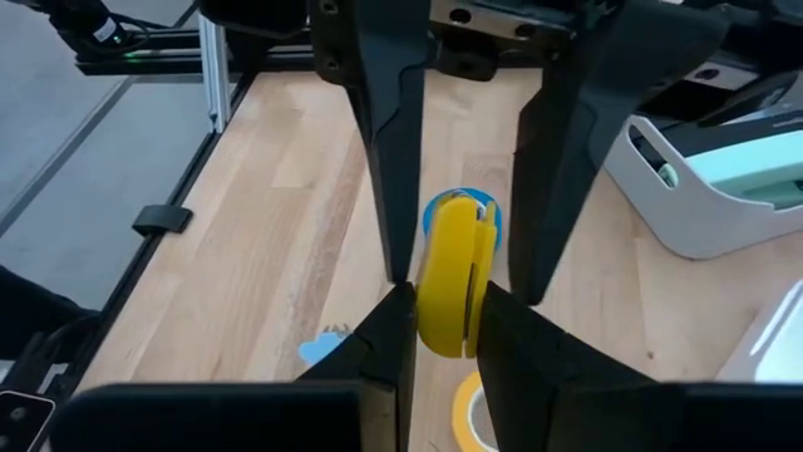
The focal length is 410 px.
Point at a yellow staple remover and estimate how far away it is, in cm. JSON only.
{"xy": [452, 283], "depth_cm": 9.5}
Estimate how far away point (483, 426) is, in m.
0.257
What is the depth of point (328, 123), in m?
0.445
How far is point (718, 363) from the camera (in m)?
0.258
